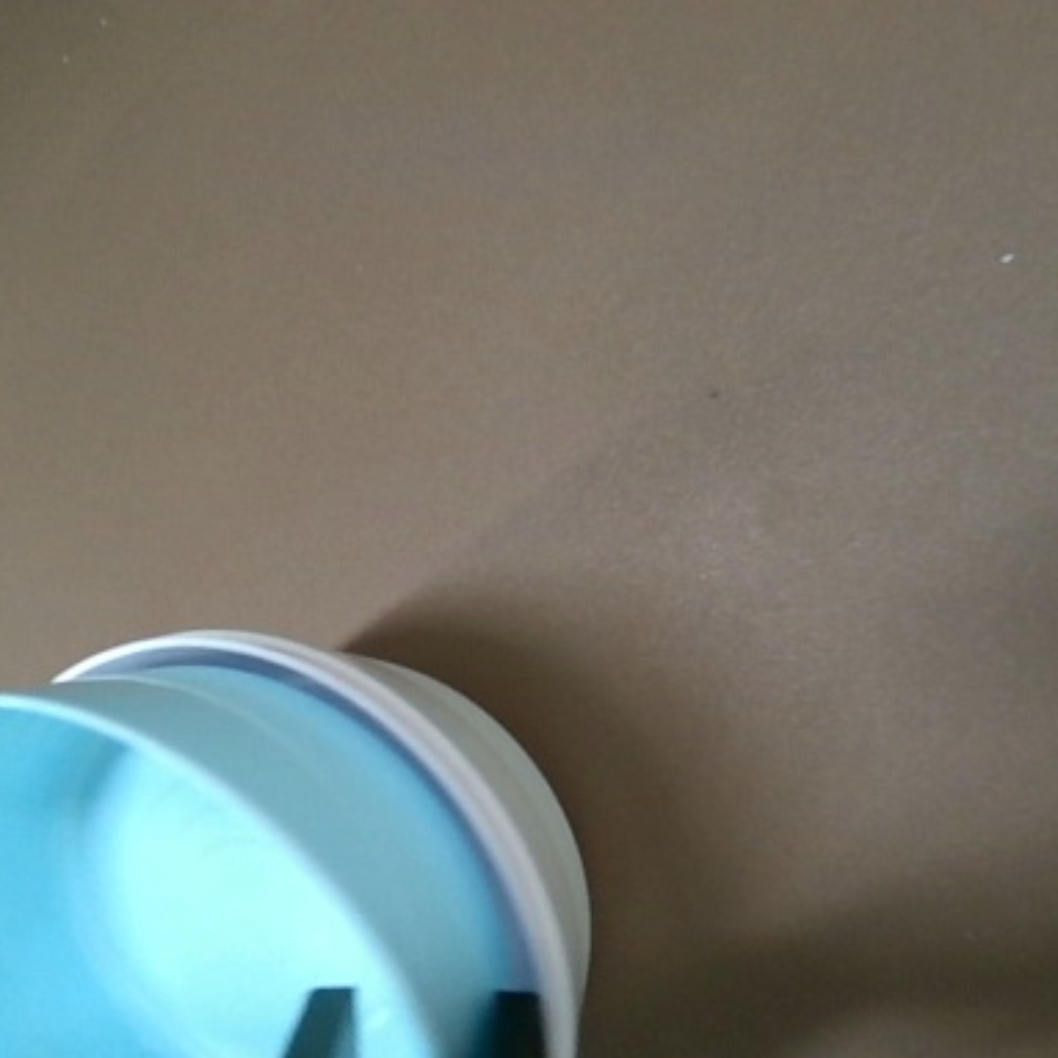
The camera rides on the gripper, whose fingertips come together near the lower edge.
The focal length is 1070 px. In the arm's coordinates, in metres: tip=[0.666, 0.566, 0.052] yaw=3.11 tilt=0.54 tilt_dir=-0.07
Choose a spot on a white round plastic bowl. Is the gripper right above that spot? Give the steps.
White round plastic bowl: pixel (540, 827)
Where the gripper would land: (587, 945)
Gap right in the picture ≈ 0.001 m
Gap up in the picture ≈ 0.029 m
Picture right, in the arm's axes = (cos(yaw), sin(yaw)) = (cos(3.11), sin(3.11)) = (-1.000, 0.032)
Picture up, in the arm's axes = (-sin(yaw), cos(yaw)) = (-0.032, -1.000)
Move = gap right · picture right + gap up · picture up = 0.001 · (-1.000, 0.032) + 0.029 · (-0.032, -1.000) = (-0.002, -0.029) m
Target = tip + move = (0.666, 0.566) + (-0.002, -0.029) = (0.664, 0.537) m
Distance to move = √((-0.002)² + (-0.029)²) = 0.029 m
Lined up (within 0.02 m)? 0.029 ≥ 0.02, so no
